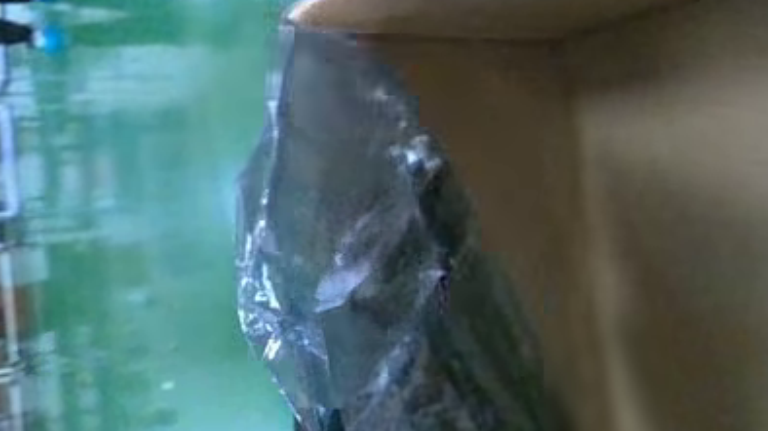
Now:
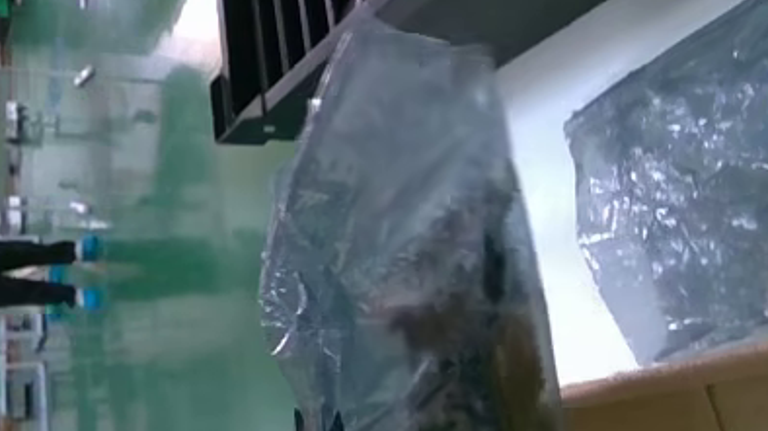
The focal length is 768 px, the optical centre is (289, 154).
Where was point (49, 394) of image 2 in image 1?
[14, 139]
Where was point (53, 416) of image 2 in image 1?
[18, 159]
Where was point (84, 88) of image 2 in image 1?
out of view
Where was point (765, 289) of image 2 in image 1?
out of view
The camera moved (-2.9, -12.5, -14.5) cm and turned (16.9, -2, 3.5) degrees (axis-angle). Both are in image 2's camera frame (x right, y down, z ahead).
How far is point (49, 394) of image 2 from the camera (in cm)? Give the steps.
Same point in image 1: (14, 139)
Lens distortion: small
With the camera's turn undone = (14, 139) rotated by (-16.9, 2, -3.5) degrees = (40, 387)
Shift in x = 40 - 49 = -9 px, too small to triangulate
Depth by eye ~ 615.1 cm
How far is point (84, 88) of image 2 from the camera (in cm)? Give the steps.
Same point in image 1: out of view, so can't triangulate
Depth by eye ~ 541.4 cm
